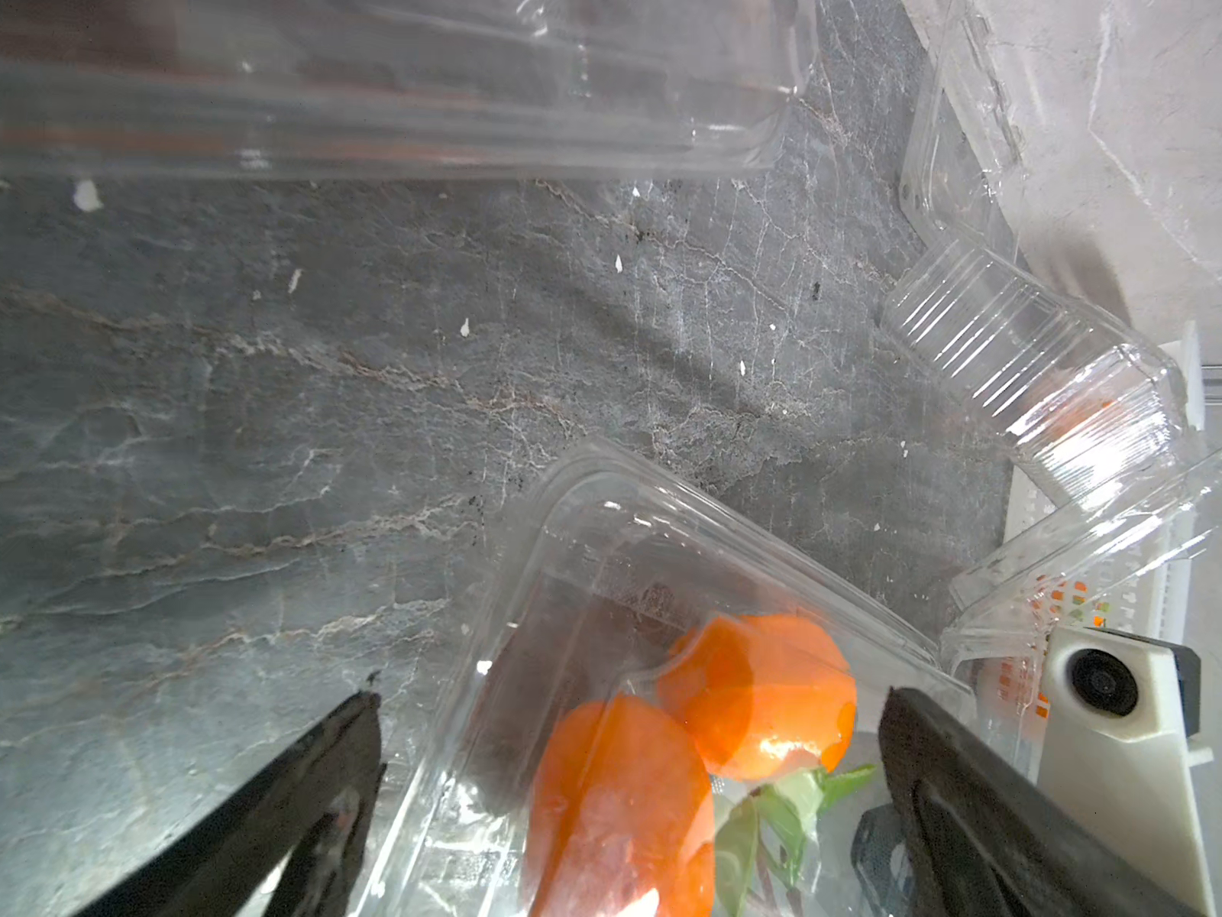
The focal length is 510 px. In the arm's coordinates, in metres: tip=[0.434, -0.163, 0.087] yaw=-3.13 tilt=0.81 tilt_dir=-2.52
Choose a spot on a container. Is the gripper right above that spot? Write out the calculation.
Container: pixel (198, 87)
Where the gripper would land: (479, 620)
Offset right in the image ≈ -0.059 m
Offset up in the image ≈ 0.116 m
Image right, in the arm's axes = (cos(yaw), sin(yaw)) = (cos(-3.13), sin(-3.13)) = (-1.000, -0.012)
Image up, in the arm's axes = (-sin(yaw), cos(yaw)) = (0.012, -1.000)
Move = offset right * image right + offset up * image up = -0.059 * (-1.000, -0.012) + 0.116 * (0.012, -1.000) = (0.060, -0.115) m
Target = tip + move = (0.434, -0.163) + (0.060, -0.115) = (0.494, -0.278) m
Length of the move = sqrt(0.060^2 + (-0.115)^2) = 0.130 m
Lined up (within 0.02 m)? 0.130 >= 0.02, so no
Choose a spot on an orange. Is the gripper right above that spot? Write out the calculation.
Orange: pixel (620, 835)
Where the gripper would land: (479, 620)
Offset right in the image ≈ 0.012 m
Offset up in the image ≈ -0.036 m
Image right, in the arm's axes = (cos(yaw), sin(yaw)) = (cos(-3.13), sin(-3.13)) = (-1.000, -0.012)
Image up, in the arm's axes = (-sin(yaw), cos(yaw)) = (0.012, -1.000)
Move = offset right * image right + offset up * image up = 0.012 * (-1.000, -0.012) + (-0.036) * (0.012, -1.000) = (-0.012, 0.036) m
Target = tip + move = (0.434, -0.163) + (-0.012, 0.036) = (0.422, -0.127) m
Length of the move = sqrt((-0.012)^2 + 0.036^2) = 0.038 m
Lined up (within 0.02 m)? 0.038 >= 0.02, so no
